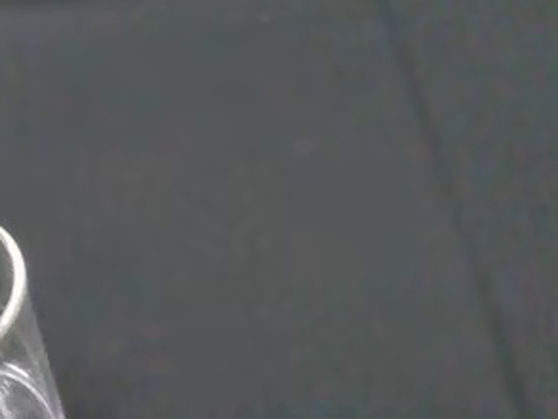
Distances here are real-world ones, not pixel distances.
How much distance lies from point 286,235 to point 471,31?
15.7cm

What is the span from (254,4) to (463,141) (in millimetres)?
137

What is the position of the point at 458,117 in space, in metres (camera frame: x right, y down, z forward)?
(0.080, -0.041, 0.536)

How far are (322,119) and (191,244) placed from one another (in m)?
0.094

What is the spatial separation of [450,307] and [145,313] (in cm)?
12.0

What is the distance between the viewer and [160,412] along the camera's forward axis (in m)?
0.430

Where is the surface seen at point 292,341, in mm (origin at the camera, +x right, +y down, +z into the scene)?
(5, 52, 452)

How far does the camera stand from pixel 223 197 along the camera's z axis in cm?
50.3

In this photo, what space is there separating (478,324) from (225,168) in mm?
132

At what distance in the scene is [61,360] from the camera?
44.6 centimetres

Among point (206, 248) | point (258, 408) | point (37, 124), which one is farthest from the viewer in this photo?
point (37, 124)

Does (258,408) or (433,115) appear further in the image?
(433,115)

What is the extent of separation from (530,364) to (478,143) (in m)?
0.117

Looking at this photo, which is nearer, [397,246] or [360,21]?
[397,246]

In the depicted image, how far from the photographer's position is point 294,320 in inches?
18.04

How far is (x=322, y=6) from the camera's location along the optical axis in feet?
1.936

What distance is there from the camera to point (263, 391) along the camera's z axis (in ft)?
1.432

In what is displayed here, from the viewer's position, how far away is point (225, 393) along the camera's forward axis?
17.16 inches

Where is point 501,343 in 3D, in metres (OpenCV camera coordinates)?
(0.084, 0.051, 0.451)

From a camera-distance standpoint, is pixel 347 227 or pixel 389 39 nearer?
pixel 347 227

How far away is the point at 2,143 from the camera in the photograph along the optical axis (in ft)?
1.727

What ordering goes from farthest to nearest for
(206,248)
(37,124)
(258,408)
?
(37,124)
(206,248)
(258,408)

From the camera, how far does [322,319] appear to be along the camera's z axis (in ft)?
1.505
